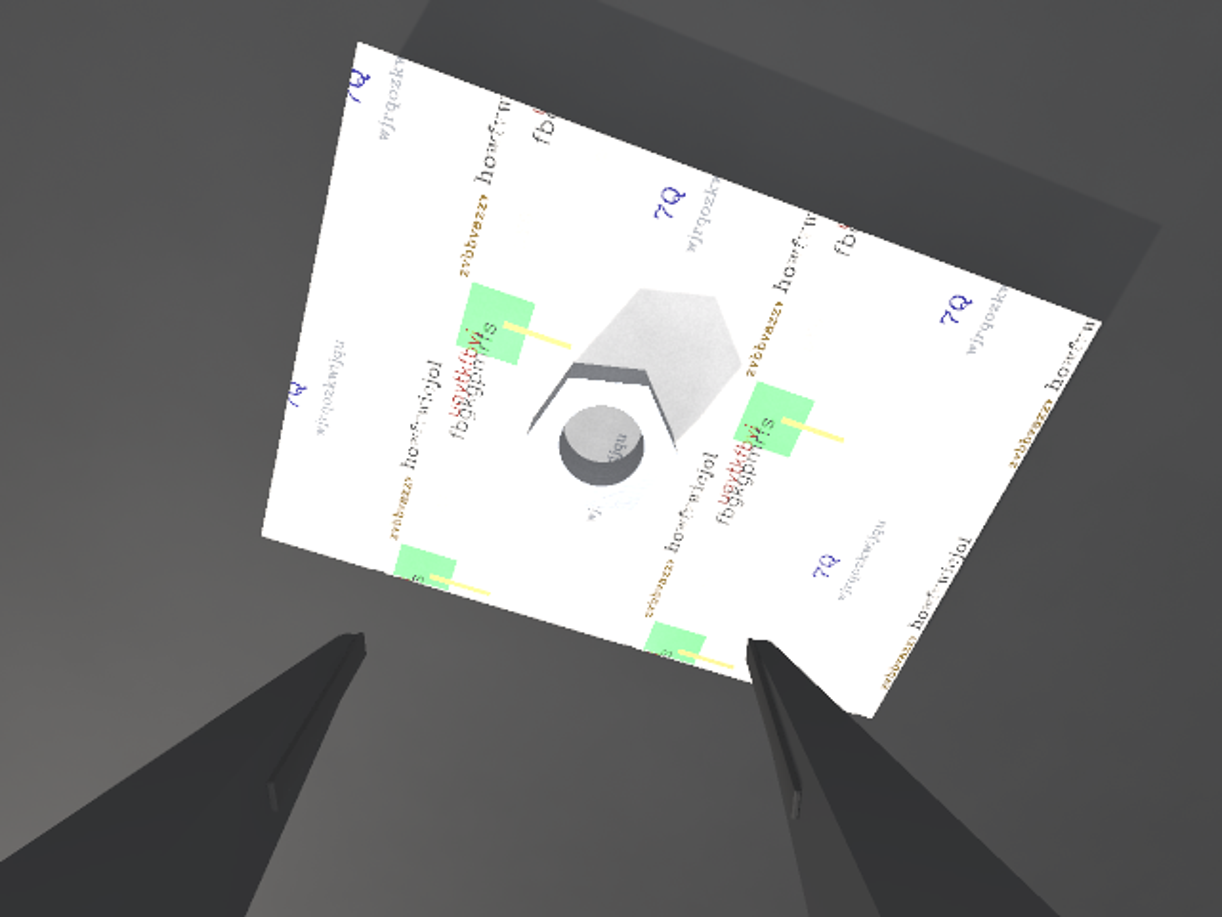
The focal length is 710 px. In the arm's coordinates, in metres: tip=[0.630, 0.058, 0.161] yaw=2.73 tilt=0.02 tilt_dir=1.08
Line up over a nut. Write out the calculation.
Nut: pixel (592, 474)
Where the gripper would land: (582, 452)
Offset right in the picture ≈ 0.003 m
Offset up in the picture ≈ -0.003 m
Picture right, in the arm's axes = (cos(yaw), sin(yaw)) = (cos(2.73), sin(2.73)) = (-0.916, 0.400)
Picture up, in the arm's axes = (-sin(yaw), cos(yaw)) = (-0.400, -0.916)
Move = offset right × picture right + offset up × picture up = 0.003 × (-0.916, 0.400) + (-0.003) × (-0.400, -0.916) = (-0.002, 0.004) m
Target = tip + move = (0.630, 0.058) + (-0.002, 0.004) = (0.628, 0.062) m
Length of the move = √((-0.002)² + 0.004²) = 0.004 m
Lined up to begin with (within 0.02 m)? 0.004 < 0.02, so yes
